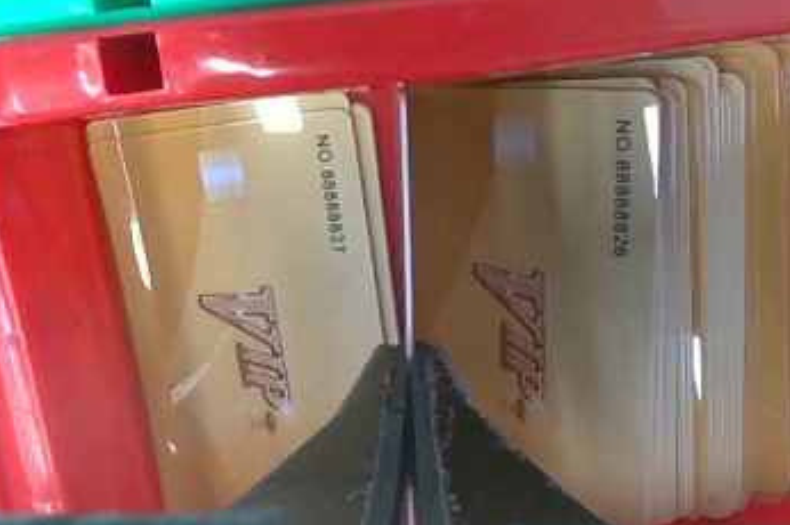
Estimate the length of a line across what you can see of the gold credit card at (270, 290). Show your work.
Actual span ≈ 5.2 cm
Endpoints: (131, 321), (374, 268)
Span in pixels = √((374 - 131)² + (321 - 268)²) = 249 px
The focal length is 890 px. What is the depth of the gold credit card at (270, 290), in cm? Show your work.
Depth = focal length × actual span / span in pixels = 890 × 5.2 / 249 = 18.6 cm
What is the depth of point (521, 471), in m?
0.094
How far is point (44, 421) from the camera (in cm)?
15.2
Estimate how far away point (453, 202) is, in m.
0.175
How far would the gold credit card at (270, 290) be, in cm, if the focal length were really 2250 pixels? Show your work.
Depth = focal length × actual span / span in pixels = 2250 × 5.2 / 249 = 47.0 cm
